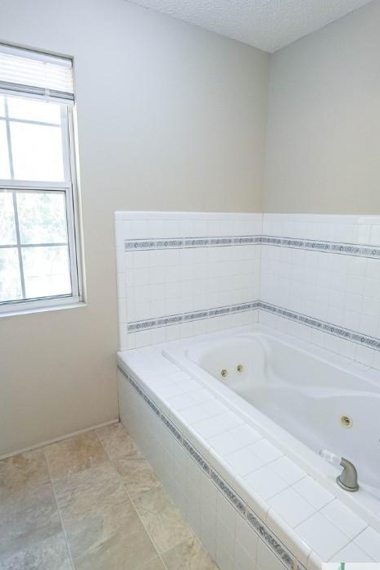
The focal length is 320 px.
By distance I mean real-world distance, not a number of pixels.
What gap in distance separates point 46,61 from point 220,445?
1942mm

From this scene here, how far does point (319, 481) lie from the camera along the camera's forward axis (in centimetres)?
108

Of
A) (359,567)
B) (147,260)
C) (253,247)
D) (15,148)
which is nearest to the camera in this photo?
(359,567)

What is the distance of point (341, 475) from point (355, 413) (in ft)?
2.47

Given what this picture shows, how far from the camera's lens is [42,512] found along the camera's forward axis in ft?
4.92

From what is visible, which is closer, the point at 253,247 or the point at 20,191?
the point at 20,191

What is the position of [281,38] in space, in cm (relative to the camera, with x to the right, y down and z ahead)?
(57, -155, 199)

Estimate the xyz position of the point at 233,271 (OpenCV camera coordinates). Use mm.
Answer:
(326, -101, 2371)

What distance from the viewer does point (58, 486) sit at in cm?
164

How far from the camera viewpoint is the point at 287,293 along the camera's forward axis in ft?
7.59

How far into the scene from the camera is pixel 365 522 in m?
0.95

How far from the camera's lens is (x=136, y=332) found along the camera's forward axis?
81.1 inches

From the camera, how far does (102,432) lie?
202 centimetres

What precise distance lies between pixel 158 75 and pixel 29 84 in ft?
2.29

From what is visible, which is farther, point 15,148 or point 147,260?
point 147,260

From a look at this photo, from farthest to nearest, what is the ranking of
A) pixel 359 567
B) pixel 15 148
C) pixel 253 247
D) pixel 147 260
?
pixel 253 247 > pixel 147 260 > pixel 15 148 > pixel 359 567

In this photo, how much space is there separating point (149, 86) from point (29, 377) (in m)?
1.77

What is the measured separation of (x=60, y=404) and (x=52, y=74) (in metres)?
1.79

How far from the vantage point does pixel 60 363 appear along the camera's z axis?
1869 millimetres

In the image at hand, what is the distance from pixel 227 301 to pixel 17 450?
1591mm

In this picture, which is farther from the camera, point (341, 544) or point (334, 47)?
point (334, 47)

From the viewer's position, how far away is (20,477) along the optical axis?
1.69m

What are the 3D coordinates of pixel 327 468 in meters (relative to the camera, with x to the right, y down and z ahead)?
(0.48, 0.63, 1.11)
